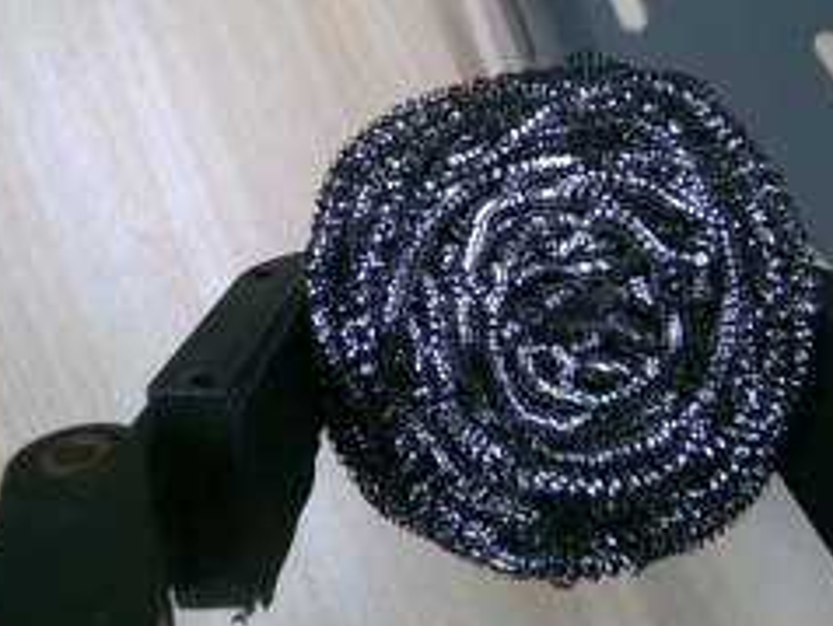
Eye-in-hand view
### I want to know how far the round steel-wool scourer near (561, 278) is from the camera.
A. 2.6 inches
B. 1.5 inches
A

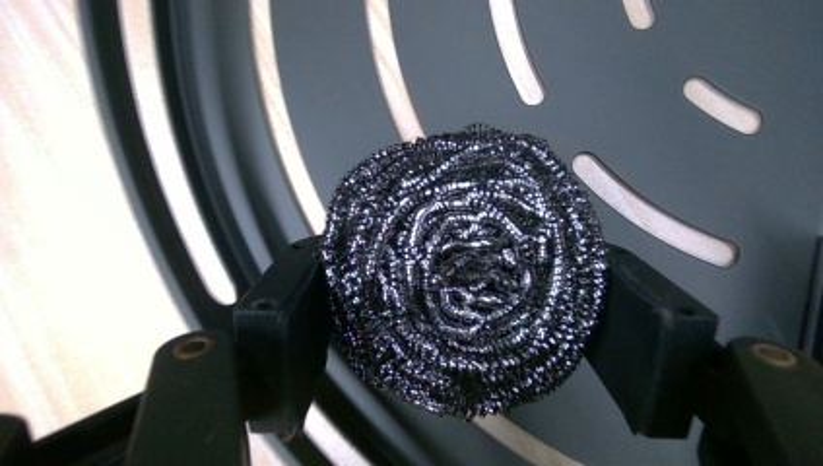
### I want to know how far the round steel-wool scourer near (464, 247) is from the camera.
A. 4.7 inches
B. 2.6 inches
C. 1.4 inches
B

